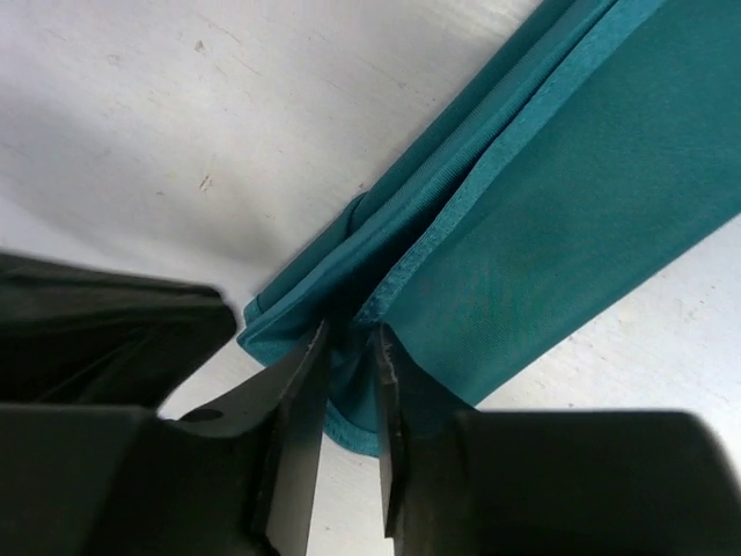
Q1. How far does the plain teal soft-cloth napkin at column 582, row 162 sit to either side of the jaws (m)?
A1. right by 0.070

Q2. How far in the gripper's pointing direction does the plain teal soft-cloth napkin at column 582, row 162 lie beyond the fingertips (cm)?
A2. 3.2

